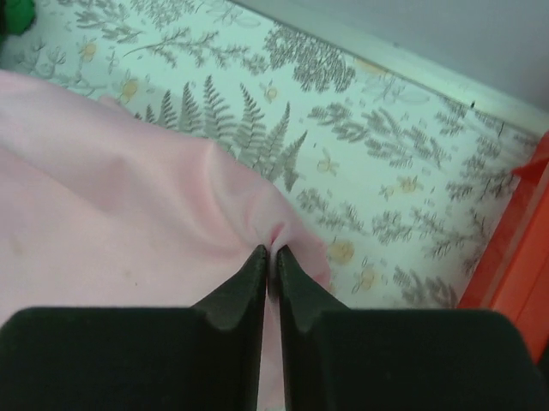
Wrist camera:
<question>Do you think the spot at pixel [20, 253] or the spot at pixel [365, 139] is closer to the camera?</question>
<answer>the spot at pixel [20, 253]</answer>
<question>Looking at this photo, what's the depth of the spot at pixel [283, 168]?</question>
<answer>26.2 cm</answer>
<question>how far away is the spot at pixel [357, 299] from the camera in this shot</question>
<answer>24.1 cm</answer>
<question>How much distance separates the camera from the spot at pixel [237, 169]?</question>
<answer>17.1 cm</answer>
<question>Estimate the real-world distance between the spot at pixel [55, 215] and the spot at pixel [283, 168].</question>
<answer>15.6 cm</answer>
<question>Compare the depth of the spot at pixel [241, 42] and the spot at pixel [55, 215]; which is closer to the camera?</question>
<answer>the spot at pixel [55, 215]</answer>
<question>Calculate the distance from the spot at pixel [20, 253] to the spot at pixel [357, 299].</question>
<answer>22.7 cm</answer>
